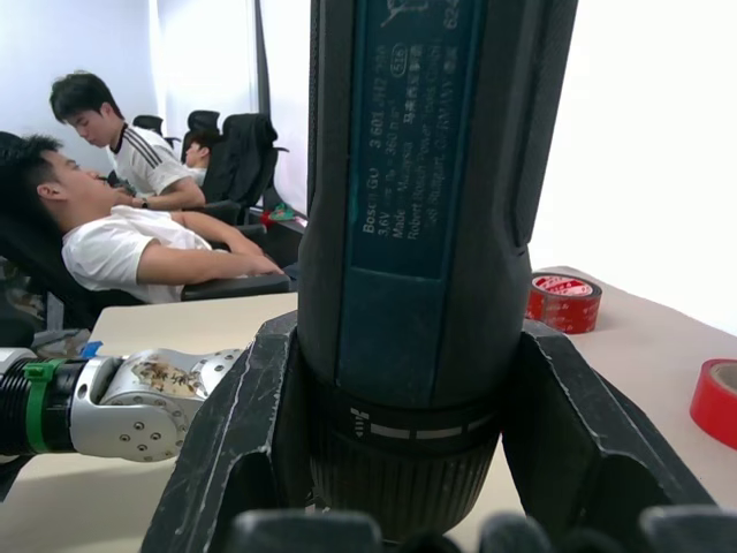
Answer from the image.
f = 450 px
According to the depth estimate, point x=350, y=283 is 0.063 m from the camera.
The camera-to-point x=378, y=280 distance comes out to 0.062 m.
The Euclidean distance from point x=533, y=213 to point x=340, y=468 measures 0.052 m.
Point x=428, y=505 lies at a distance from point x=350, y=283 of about 0.043 m.
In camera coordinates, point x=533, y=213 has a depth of 0.063 m.
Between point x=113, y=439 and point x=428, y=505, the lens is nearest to point x=428, y=505.
